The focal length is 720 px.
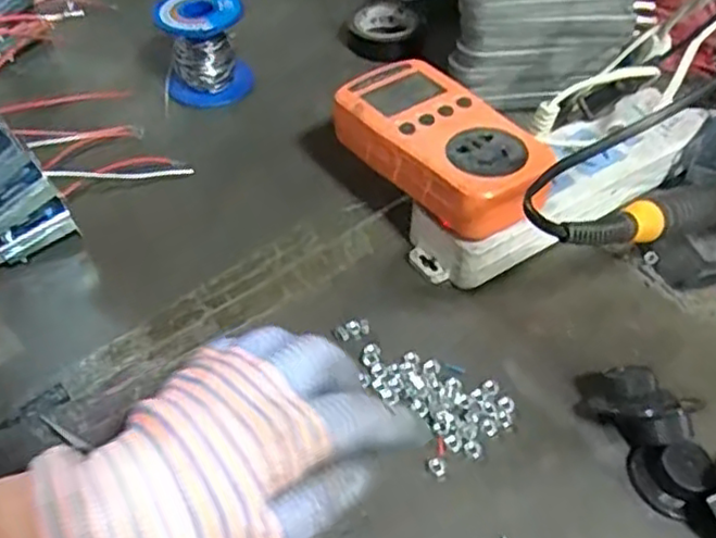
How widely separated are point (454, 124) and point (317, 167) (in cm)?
12.2

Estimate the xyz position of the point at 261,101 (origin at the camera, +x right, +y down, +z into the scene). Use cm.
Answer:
(-7.3, -12.5, 53.9)

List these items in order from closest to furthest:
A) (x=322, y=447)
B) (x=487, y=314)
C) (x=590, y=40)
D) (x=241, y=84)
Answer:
1. (x=322, y=447)
2. (x=487, y=314)
3. (x=590, y=40)
4. (x=241, y=84)

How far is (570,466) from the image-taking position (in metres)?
0.334

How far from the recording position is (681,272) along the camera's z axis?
406mm

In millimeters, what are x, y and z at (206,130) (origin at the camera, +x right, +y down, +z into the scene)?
(-111, -102, 529)

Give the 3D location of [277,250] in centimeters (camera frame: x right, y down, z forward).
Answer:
(-4.8, -1.1, 42.9)

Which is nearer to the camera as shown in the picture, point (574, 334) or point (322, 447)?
point (322, 447)

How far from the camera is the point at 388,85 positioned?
43.3 centimetres

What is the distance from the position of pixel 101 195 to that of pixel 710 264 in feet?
1.198

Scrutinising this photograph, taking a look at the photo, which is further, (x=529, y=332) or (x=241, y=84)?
(x=241, y=84)

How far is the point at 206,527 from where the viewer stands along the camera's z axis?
0.243 m

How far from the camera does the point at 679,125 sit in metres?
0.461

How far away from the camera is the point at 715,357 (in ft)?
1.237

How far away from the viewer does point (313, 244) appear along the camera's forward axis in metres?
0.432

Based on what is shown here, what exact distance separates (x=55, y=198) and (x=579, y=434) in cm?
31.0

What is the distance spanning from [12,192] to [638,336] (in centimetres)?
34.6

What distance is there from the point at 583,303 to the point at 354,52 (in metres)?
0.291

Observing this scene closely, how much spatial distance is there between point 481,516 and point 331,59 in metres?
0.392

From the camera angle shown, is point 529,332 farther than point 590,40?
No

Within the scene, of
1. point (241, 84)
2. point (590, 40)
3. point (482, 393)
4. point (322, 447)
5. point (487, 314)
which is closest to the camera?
point (322, 447)

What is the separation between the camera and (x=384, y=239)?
0.433m

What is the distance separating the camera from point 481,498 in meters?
0.323
